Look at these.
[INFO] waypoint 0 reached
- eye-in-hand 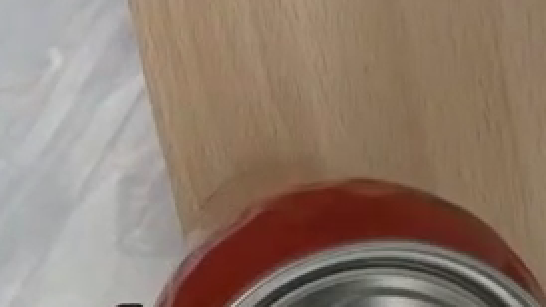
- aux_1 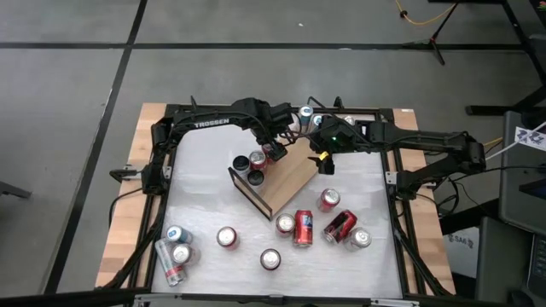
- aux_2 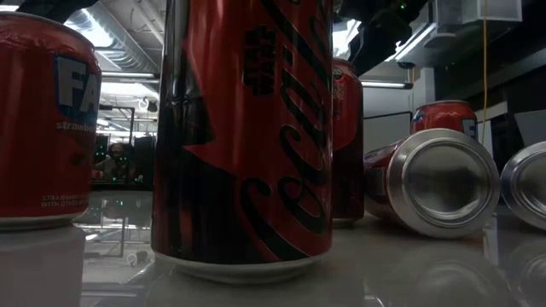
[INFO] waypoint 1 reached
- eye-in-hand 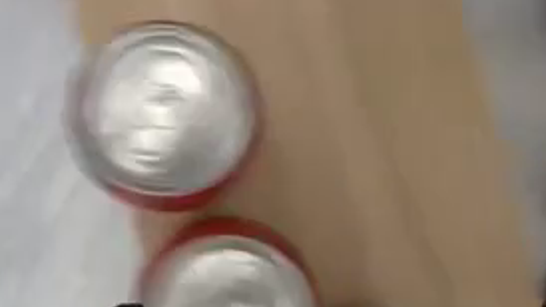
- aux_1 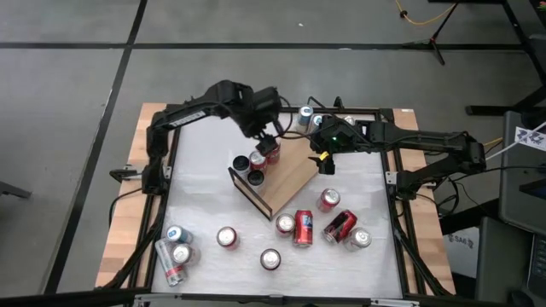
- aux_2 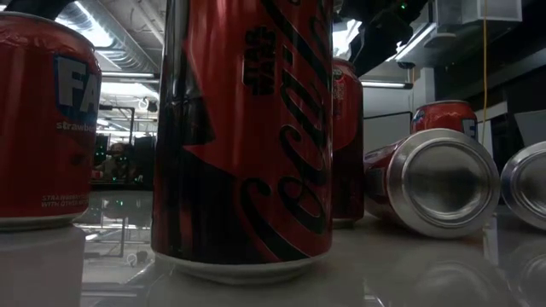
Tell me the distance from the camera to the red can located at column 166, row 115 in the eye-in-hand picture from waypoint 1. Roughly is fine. Depth: 8 in.
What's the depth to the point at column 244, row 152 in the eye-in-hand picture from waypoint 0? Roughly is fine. The depth is 8 in.
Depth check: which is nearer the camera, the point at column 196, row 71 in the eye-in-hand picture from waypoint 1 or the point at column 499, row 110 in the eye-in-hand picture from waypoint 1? The point at column 196, row 71 in the eye-in-hand picture from waypoint 1 is nearer.
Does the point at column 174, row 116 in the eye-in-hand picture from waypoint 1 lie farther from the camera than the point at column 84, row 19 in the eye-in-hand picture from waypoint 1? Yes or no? no
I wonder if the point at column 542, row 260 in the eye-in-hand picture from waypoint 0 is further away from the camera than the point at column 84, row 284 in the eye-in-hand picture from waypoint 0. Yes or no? no
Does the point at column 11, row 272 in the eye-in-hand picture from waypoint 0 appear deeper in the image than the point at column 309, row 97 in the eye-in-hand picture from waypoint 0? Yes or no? yes
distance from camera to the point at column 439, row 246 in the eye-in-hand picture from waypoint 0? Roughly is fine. I'd say 3 in.
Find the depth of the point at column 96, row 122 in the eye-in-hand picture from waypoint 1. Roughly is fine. Looks like 8 in.
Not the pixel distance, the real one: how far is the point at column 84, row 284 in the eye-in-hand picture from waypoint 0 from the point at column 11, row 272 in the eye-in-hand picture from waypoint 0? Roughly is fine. I get 1 in.
